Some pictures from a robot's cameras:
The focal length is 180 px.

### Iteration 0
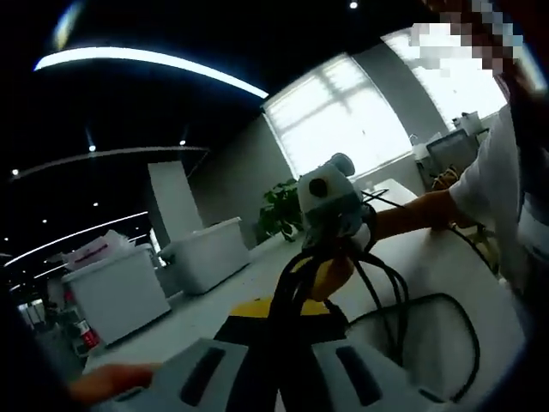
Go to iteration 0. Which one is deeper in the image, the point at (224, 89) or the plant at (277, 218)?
I'd go with the point at (224, 89).

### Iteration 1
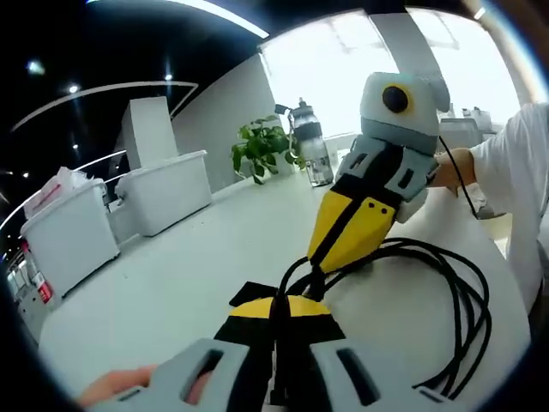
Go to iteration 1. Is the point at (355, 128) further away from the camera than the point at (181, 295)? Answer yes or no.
yes
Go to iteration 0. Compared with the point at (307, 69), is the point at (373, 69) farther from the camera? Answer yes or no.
no
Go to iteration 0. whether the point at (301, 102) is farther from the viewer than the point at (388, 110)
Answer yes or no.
yes
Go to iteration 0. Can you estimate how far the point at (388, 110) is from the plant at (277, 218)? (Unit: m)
About 2.01 m, straight-line.
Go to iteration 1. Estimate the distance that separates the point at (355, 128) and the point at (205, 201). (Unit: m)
Somewhere around 1.94 m.
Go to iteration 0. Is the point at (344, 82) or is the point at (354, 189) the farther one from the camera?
Farther: the point at (344, 82)
